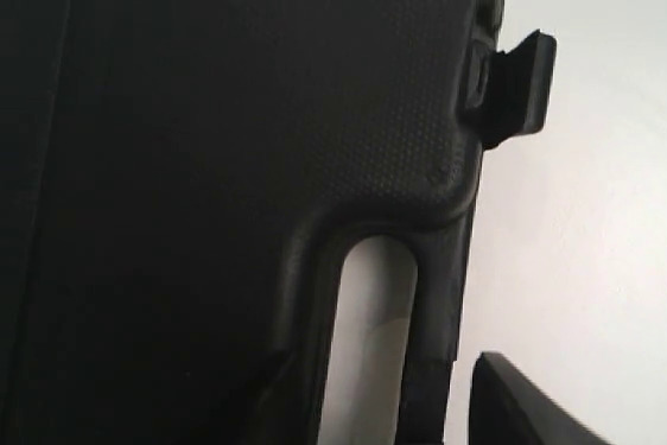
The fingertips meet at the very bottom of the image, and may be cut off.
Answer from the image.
[INFO] approach-axis distance from the jaw tips to the small latch (inches): 2.4
[INFO] the small latch left or right of hand: right
